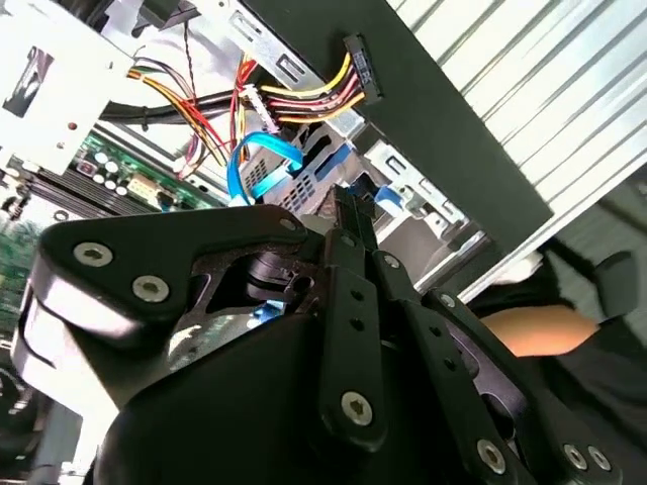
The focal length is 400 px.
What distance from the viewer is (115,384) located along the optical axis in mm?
65

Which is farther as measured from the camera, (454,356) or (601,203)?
(601,203)

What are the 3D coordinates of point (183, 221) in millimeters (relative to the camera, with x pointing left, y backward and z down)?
(32, -92, -4)

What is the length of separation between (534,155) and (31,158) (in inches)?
17.55

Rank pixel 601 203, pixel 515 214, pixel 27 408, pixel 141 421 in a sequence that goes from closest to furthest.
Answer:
1. pixel 141 421
2. pixel 515 214
3. pixel 27 408
4. pixel 601 203

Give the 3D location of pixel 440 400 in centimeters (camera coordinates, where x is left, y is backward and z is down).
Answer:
(-2.2, -7.4, 3.0)

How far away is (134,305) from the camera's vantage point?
0.217 feet

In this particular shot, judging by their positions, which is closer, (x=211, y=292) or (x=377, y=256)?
(x=211, y=292)

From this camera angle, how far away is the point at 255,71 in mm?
163

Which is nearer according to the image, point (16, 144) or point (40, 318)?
point (40, 318)

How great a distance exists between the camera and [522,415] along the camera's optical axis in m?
0.09

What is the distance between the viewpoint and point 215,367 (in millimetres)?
67

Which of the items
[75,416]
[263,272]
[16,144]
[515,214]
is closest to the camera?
[263,272]

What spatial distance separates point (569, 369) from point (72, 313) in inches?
28.19

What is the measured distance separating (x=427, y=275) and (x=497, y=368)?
153 mm

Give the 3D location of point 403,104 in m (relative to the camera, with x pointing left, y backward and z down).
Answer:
(-0.036, -0.175, -0.060)

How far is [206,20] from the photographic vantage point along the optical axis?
28.5 centimetres

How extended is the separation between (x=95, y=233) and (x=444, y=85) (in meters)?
0.15

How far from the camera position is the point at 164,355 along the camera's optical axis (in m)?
0.07

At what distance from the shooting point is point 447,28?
333 mm

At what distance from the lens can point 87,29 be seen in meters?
0.14
